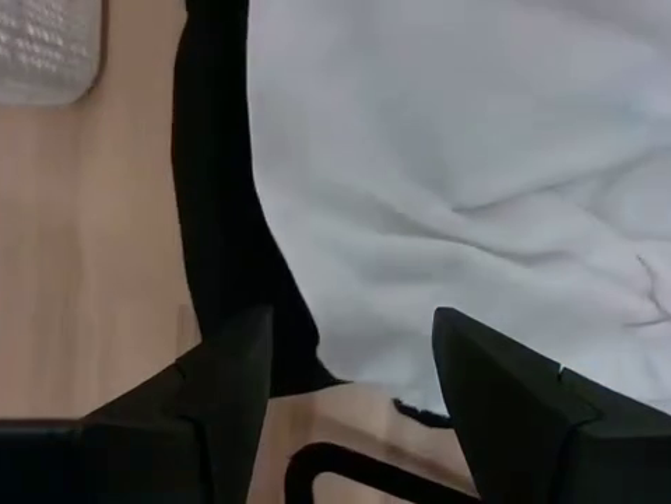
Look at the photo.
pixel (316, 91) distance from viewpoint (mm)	133
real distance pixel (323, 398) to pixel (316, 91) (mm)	134
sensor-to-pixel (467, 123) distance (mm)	135
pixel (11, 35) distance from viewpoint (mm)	149
